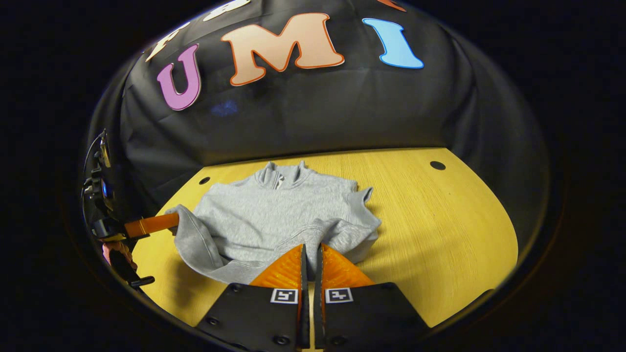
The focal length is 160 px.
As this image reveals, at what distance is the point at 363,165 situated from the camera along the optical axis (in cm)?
42.5

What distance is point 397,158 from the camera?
0.43 m

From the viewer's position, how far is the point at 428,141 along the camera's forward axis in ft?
1.49

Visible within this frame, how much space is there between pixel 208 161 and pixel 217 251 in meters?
0.52

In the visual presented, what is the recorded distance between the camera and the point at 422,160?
15.80 inches

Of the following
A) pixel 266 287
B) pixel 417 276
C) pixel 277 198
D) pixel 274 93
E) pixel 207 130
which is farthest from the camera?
pixel 207 130

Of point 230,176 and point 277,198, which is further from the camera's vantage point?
point 230,176

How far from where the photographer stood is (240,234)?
242mm

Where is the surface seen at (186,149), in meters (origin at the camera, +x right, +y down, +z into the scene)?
(-0.543, -0.148, 0.498)

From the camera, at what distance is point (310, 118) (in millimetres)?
447

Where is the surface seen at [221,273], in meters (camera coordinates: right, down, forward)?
(-0.120, 0.138, 0.144)

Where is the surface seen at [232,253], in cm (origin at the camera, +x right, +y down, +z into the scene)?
(-13.9, 14.1, 21.6)

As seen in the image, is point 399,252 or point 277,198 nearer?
point 399,252

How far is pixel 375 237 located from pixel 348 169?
277 mm

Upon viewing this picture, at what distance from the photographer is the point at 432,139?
1.472 ft

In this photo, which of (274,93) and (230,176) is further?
(230,176)

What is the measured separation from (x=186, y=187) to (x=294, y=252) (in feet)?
1.95

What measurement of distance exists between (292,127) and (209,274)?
1.554 ft

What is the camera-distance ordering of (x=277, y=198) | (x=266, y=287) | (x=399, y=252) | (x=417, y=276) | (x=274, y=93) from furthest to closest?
(x=274, y=93) → (x=277, y=198) → (x=399, y=252) → (x=417, y=276) → (x=266, y=287)

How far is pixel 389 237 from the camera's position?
0.22 m

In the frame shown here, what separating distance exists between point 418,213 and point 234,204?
0.39 meters

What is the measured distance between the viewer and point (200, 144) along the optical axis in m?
0.49

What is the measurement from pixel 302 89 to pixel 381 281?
21.12 inches
